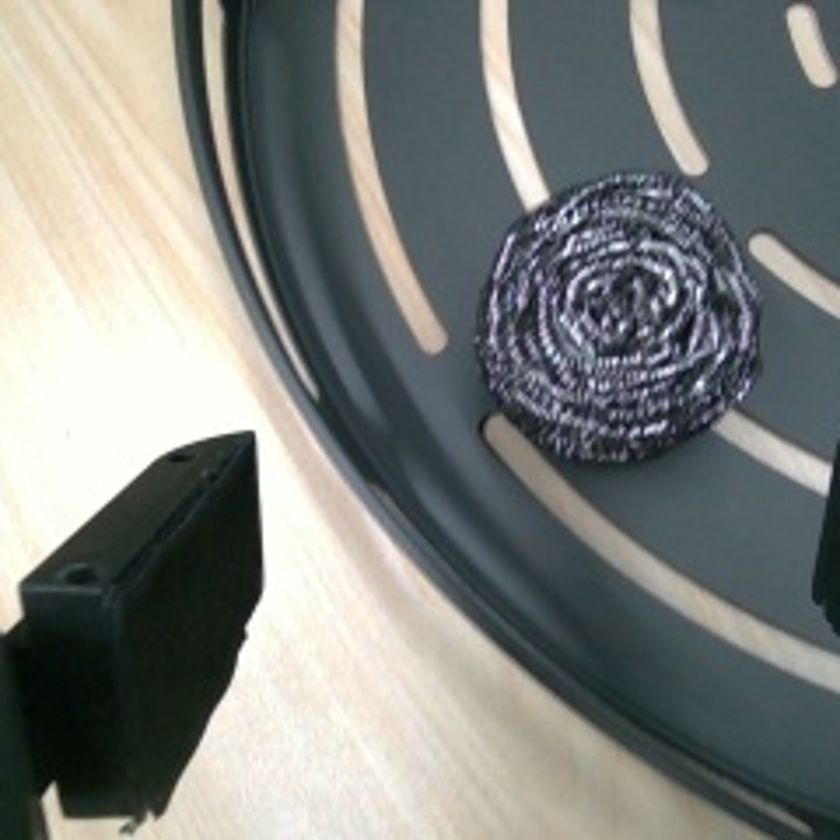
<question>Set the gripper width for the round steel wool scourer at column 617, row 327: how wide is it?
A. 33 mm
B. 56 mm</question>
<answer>B. 56 mm</answer>
